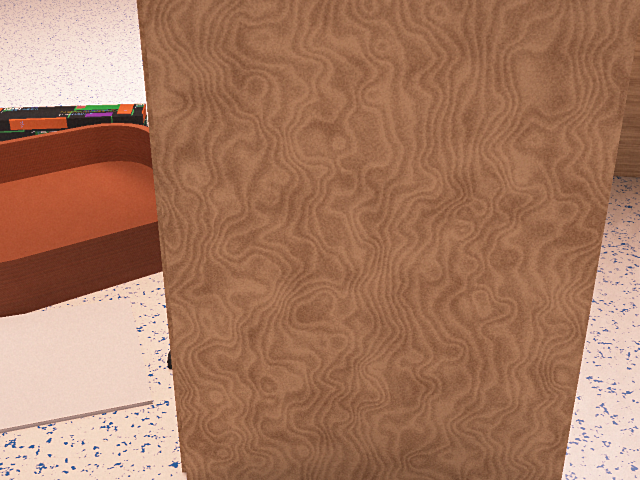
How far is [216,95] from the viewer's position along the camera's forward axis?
26.1 cm

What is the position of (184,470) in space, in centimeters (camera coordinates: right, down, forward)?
(-5.9, 10.0, 34.0)

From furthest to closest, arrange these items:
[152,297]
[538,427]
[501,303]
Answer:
1. [152,297]
2. [538,427]
3. [501,303]

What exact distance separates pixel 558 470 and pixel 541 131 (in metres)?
0.143

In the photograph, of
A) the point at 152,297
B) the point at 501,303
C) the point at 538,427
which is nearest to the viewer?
the point at 501,303

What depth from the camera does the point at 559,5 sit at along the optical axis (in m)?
0.240

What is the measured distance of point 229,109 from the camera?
0.263 metres

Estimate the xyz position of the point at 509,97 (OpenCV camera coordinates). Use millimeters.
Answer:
(61, -46, 253)

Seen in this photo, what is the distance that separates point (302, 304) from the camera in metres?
0.293

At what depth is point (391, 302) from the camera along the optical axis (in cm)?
28.9

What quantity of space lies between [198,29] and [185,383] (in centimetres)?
14.0

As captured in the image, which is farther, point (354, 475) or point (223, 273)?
point (354, 475)

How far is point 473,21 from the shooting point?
0.244m

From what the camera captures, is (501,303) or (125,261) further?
(125,261)

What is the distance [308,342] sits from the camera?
0.300m

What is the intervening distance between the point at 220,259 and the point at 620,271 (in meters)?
0.324

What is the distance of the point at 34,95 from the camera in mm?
913

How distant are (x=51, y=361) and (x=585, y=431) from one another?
0.272 m

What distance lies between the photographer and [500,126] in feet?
0.844

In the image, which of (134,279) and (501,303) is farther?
(134,279)

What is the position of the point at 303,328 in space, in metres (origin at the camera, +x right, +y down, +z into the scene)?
(-0.006, 0.034, 0.297)

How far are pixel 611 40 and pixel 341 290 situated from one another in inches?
4.90

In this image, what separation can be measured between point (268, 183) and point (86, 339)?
209 millimetres
